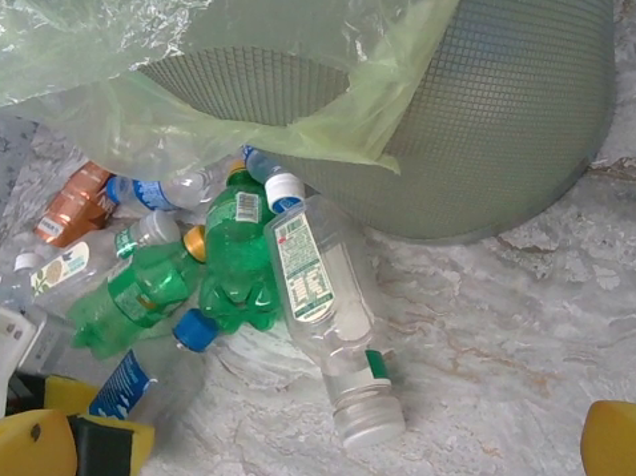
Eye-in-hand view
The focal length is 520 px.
Between the spot at (201, 185) and the spot at (580, 322), the more distant from the lens is the spot at (201, 185).
Checking the spot at (471, 11) against the spot at (202, 39), the farther from the camera turns out to be the spot at (471, 11).
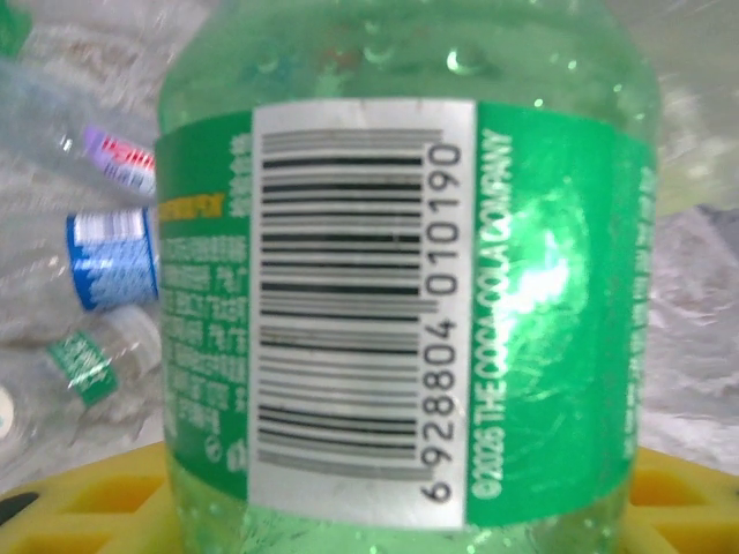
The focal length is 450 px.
Between the spot at (602, 232) and the spot at (99, 144), the more distant from the lens is the spot at (99, 144).
Checking the spot at (124, 404) against the spot at (87, 511), the farther from the camera turns out to be the spot at (124, 404).
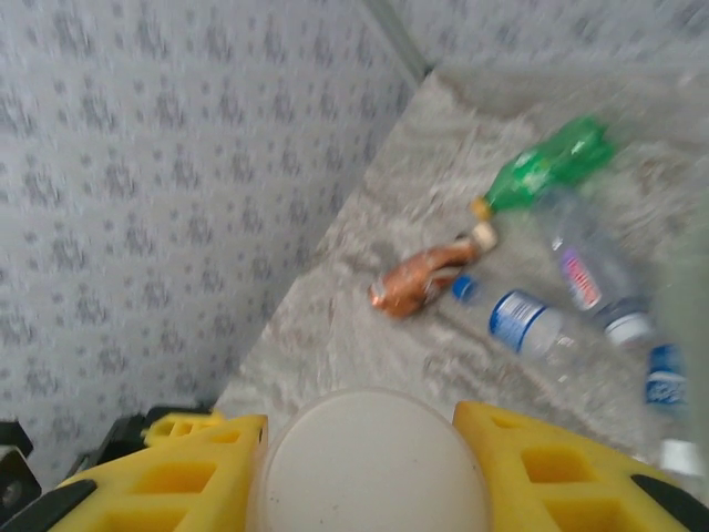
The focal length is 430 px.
Between the spot at (623, 330) and the spot at (485, 443), the more distant from the lens is the spot at (623, 330).
Checking the spot at (17, 306) against the spot at (645, 356), the farther from the camera turns out to be the spot at (17, 306).
